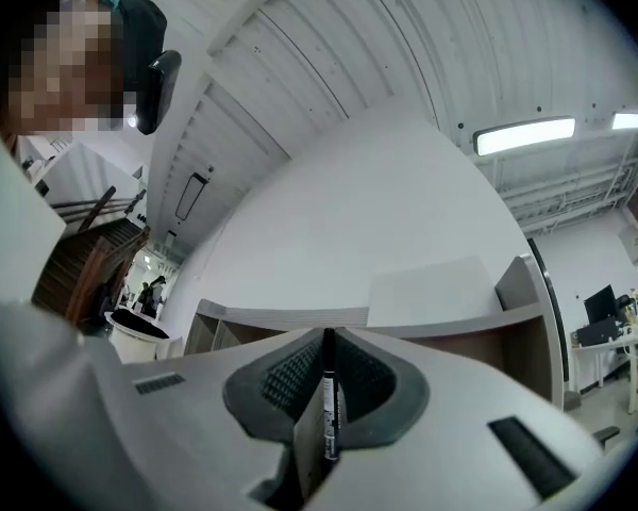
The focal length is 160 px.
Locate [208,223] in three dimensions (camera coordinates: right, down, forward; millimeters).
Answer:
(-2107, -601, 2737)

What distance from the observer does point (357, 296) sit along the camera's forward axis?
32.8 centimetres

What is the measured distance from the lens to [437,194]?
0.313m

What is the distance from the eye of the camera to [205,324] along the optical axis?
1.872 feet

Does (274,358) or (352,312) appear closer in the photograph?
(274,358)

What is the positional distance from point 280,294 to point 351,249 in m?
0.261

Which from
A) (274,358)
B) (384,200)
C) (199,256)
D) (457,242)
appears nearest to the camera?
(274,358)

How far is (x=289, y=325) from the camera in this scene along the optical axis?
0.808ft

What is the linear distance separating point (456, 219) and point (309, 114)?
1562 mm

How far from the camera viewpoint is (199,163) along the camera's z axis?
1.691 m

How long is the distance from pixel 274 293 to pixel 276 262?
0.427ft

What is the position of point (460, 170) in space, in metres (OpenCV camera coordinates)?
(0.361, -0.216, 0.292)

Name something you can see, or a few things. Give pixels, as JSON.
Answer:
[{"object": "white printed label", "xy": [328, 405]}]

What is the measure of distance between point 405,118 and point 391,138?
0.740 feet

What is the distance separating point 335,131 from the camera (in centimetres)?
113.0

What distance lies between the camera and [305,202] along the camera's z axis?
708 millimetres

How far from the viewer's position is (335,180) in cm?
64.7

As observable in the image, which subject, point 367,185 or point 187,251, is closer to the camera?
point 367,185
